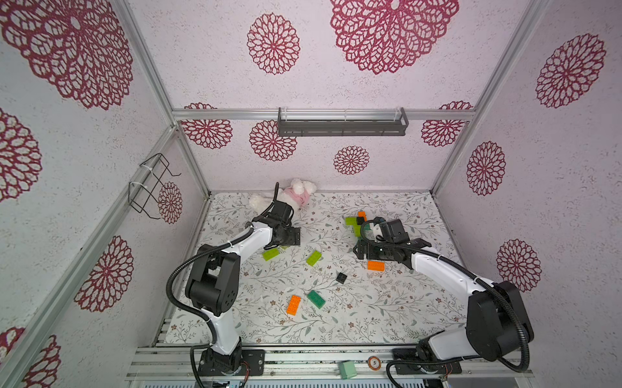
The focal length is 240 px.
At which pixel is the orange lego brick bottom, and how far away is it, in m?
(292, 307), 0.856 m
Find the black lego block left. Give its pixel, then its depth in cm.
(341, 278), 92.2 cm
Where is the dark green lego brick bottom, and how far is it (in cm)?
(315, 298), 87.7 cm
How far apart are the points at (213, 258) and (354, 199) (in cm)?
82.3
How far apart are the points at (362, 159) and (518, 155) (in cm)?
56.3
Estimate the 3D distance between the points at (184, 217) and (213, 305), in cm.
70.5
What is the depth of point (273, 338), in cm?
80.5
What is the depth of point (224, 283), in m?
0.494
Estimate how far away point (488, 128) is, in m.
0.913
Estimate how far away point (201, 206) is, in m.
1.242
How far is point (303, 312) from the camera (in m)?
0.857
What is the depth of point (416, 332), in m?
0.819
